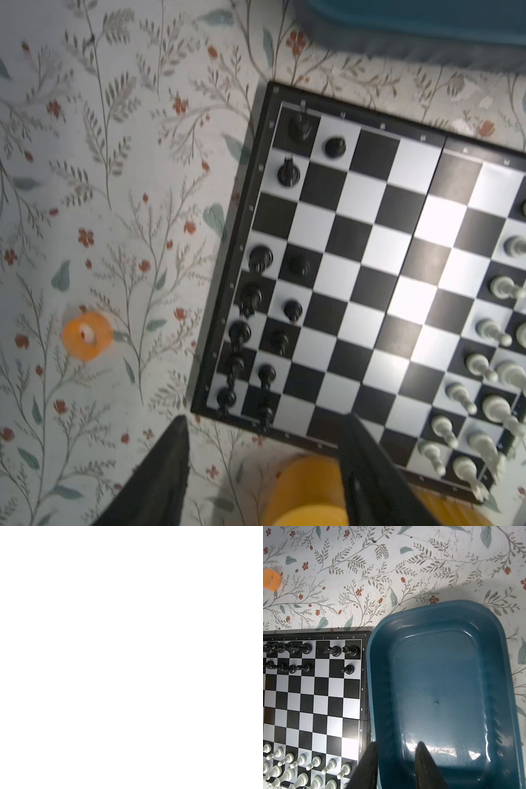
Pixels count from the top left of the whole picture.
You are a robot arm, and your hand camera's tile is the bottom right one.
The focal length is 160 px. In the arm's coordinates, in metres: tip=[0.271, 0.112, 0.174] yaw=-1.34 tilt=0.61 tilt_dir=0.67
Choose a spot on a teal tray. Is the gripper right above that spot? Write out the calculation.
Teal tray: pixel (447, 683)
Going straight down, the gripper lands at: (424, 703)
Error right in the image ≈ 0.036 m
Error up in the image ≈ 0.030 m
Image right, in the arm's axes = (cos(yaw), sin(yaw)) = (cos(-1.34), sin(-1.34)) = (0.229, -0.973)
Image up, in the arm's axes = (-sin(yaw), cos(yaw)) = (0.973, 0.229)
Move = error right × image right + error up × image up = 0.036 × (0.229, -0.973) + 0.030 × (0.973, 0.229) = (0.037, -0.028) m
Goal = tip + move = (0.271, 0.112) + (0.037, -0.028) = (0.308, 0.084) m
Length of the move = √(0.037² + (-0.028)²) = 0.046 m
Lined up (within 0.02 m)? 0.046 ≥ 0.02, so no
